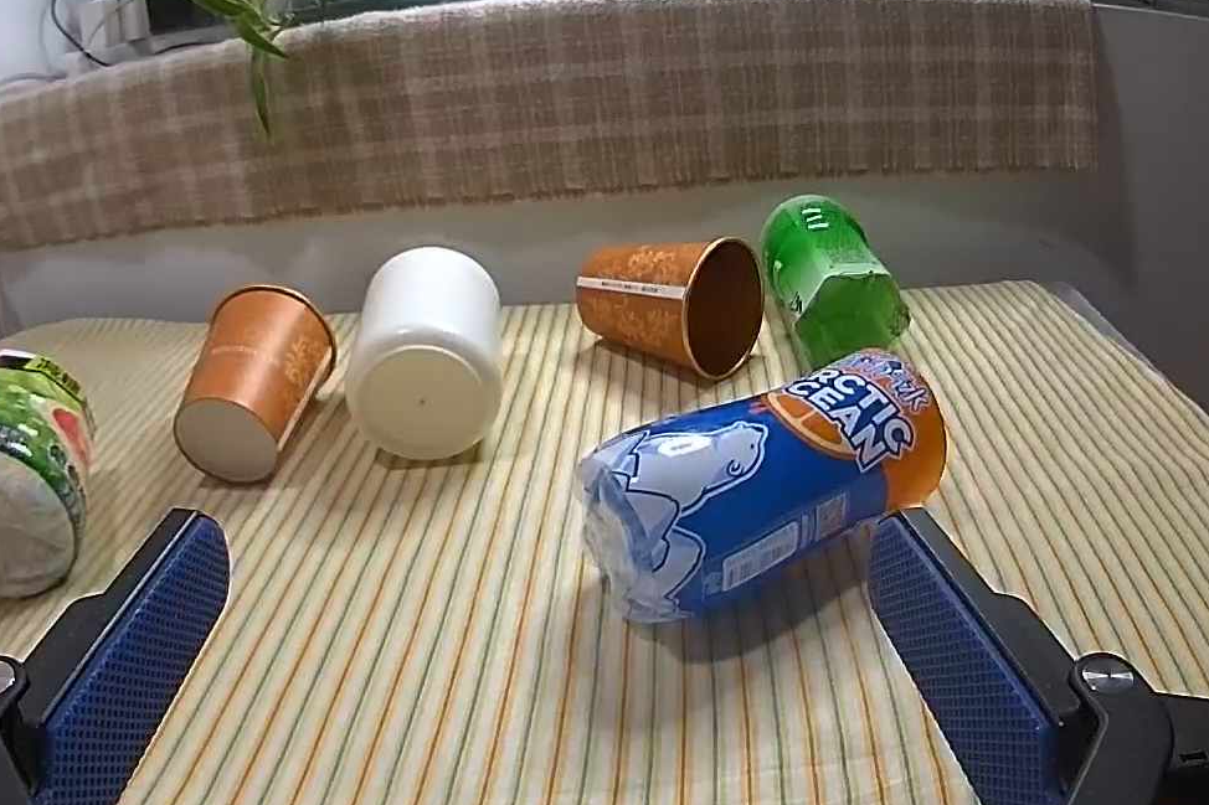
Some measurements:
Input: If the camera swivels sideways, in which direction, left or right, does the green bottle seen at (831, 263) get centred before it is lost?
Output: right
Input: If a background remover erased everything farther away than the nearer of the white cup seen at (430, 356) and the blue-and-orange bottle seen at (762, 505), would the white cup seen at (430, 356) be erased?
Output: yes
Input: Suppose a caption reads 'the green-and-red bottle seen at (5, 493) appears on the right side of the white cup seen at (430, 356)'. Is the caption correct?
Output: no
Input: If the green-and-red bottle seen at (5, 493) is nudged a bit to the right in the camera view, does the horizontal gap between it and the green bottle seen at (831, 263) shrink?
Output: yes
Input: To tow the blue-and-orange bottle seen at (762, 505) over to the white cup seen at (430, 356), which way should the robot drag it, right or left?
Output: left
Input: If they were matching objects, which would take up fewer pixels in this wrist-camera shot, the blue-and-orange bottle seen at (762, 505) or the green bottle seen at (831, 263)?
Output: the green bottle
